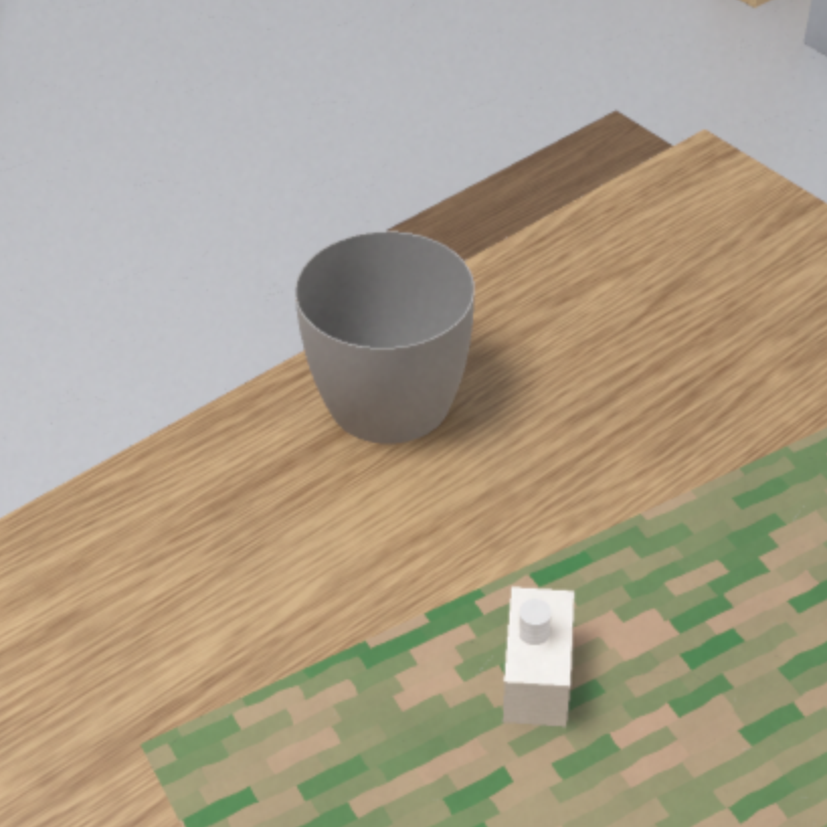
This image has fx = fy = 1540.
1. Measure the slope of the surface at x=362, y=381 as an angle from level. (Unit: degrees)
85 deg
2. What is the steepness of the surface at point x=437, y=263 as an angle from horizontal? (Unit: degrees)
88 deg
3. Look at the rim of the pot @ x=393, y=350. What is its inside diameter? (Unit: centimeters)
11.9 cm
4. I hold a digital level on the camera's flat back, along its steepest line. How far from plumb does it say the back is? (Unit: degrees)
45 deg
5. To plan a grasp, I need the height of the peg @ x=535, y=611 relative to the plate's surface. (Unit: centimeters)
2.0 cm
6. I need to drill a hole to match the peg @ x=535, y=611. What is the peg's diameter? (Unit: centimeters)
1.9 cm
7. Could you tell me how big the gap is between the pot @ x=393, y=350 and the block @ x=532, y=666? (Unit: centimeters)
16.5 cm
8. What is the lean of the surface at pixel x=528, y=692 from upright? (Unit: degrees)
2 deg
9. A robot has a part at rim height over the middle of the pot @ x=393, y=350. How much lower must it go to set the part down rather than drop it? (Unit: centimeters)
10.4 cm
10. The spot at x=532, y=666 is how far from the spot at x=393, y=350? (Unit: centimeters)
23.1 cm
